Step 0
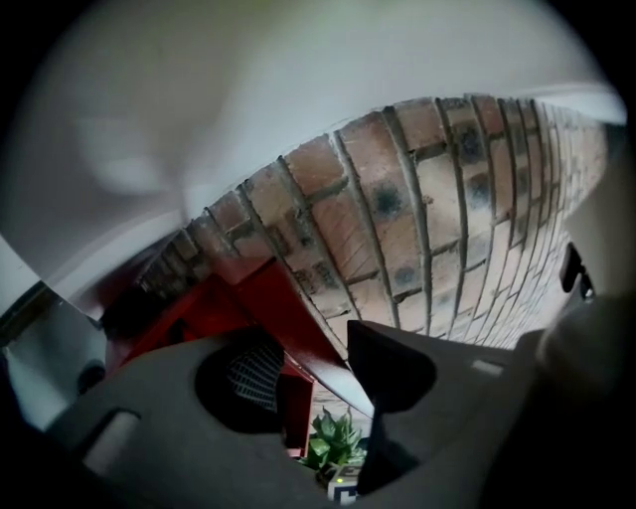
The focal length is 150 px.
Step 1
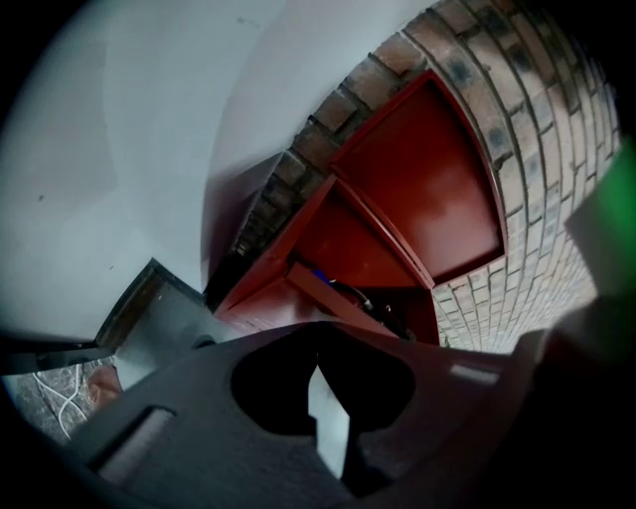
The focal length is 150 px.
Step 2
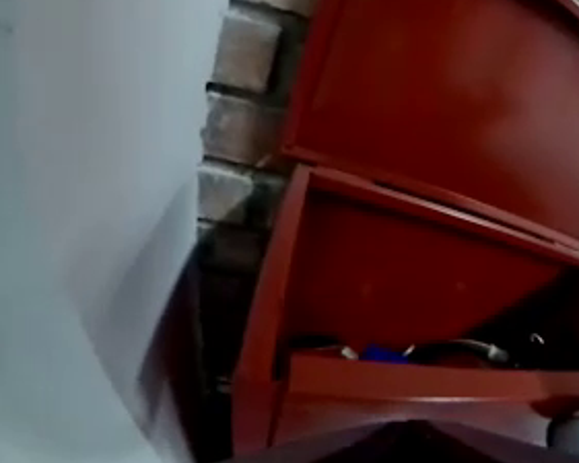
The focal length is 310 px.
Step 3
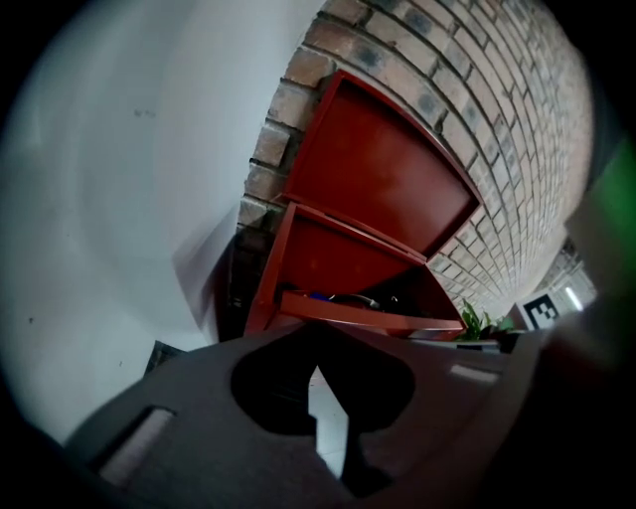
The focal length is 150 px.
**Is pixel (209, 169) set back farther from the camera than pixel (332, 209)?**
no

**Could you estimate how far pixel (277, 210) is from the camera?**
Its depth is about 25.9 centimeters.

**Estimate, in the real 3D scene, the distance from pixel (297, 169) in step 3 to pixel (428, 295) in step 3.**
Roughly 35.6 centimeters in a straight line.

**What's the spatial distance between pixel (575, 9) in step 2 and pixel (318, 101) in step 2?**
20.7 centimeters or so.

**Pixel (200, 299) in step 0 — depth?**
Depth: 21.4 centimeters.

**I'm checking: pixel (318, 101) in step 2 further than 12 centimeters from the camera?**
yes

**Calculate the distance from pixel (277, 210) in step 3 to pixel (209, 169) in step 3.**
About 15.7 centimeters, straight-line.

